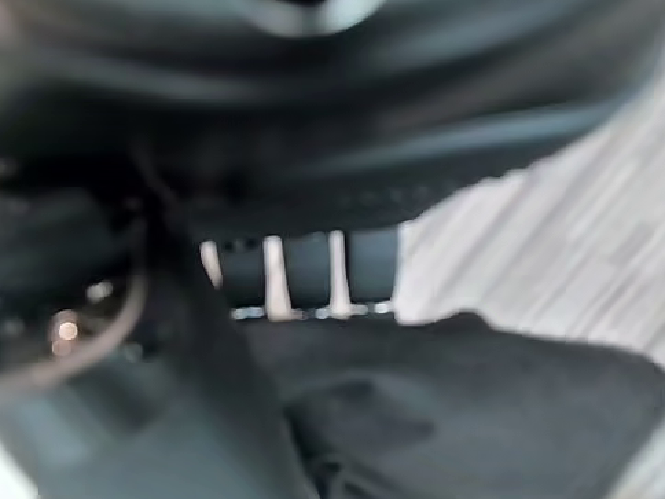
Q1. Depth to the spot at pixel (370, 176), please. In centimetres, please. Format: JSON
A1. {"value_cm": 7.3}

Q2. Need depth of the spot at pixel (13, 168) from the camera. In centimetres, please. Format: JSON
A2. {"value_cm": 5.9}

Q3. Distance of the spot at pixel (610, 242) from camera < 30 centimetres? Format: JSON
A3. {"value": false}

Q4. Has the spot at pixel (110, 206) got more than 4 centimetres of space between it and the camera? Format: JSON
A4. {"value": true}

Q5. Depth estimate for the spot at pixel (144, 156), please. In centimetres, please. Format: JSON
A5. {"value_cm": 6.2}

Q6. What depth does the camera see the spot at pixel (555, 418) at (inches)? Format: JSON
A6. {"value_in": 3.8}

